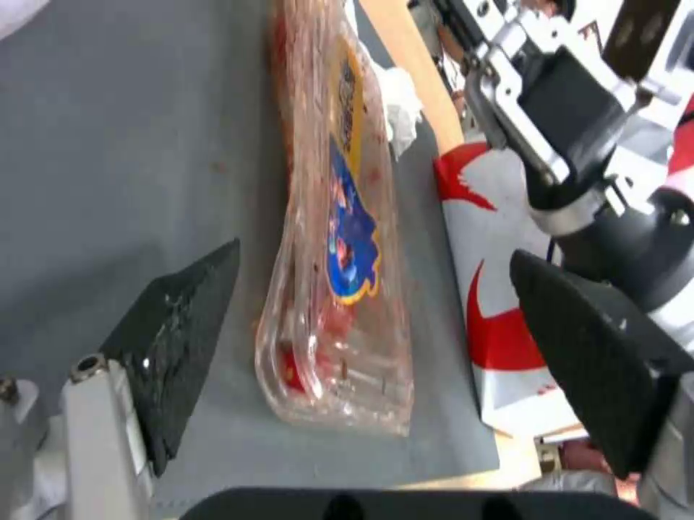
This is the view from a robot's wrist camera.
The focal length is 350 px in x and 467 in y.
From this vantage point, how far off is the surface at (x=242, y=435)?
5.5 inches, roughly.
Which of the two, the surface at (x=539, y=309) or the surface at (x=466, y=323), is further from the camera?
The surface at (x=466, y=323) is more distant.
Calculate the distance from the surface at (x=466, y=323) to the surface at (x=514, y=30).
approx 12.1 inches
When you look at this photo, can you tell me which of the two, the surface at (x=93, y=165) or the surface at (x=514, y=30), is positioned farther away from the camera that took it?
It's the surface at (x=514, y=30).
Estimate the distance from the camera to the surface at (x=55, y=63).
It's roughly 4.5 inches from the lens.
